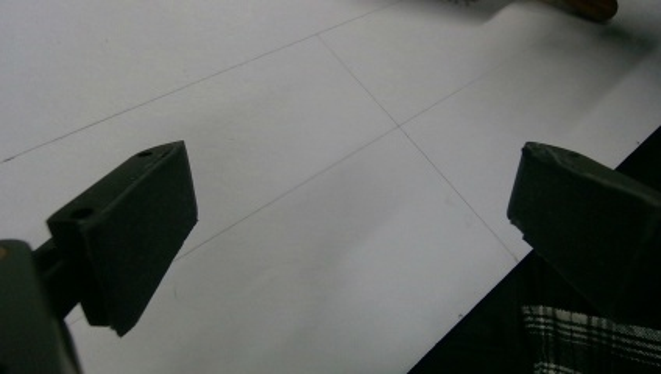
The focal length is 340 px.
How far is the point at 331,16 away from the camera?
0.254 meters

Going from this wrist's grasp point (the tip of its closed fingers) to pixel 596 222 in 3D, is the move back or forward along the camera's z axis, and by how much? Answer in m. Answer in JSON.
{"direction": "back", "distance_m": 0.043}

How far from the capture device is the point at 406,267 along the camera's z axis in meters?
0.182

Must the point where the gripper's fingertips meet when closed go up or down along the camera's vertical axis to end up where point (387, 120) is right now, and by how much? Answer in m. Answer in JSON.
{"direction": "up", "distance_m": 0.039}

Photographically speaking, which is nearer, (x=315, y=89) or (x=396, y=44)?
(x=315, y=89)

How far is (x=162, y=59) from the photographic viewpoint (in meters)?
0.214

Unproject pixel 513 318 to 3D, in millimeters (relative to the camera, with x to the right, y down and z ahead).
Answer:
(97, 70, 179)

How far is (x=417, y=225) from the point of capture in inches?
7.63

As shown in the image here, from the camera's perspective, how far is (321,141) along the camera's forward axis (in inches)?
8.15

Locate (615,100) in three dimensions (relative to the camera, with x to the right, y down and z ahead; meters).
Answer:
(0.224, -0.068, 0.264)

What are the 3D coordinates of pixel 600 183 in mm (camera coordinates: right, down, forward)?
(51, -1, 64)

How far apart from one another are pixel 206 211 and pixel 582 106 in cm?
27.8

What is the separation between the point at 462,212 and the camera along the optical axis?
20.2 cm

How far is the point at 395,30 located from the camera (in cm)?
25.9

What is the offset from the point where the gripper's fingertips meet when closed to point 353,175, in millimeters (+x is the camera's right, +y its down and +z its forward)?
(9, -2, 93)

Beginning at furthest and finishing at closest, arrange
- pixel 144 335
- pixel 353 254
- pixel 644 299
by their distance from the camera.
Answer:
pixel 353 254, pixel 144 335, pixel 644 299

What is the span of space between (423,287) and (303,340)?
2.67 inches

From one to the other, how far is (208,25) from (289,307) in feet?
0.636

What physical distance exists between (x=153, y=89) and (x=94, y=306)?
0.576 ft

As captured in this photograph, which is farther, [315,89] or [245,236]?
[315,89]

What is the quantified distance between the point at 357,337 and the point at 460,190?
10.7 cm

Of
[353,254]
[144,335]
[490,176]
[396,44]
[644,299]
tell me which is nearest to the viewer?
[644,299]

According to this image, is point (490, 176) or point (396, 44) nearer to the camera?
point (490, 176)

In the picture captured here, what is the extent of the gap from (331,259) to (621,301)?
0.129 metres

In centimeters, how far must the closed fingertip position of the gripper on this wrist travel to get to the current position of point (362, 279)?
8.7

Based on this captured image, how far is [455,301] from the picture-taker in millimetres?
179

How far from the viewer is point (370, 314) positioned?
0.554 ft
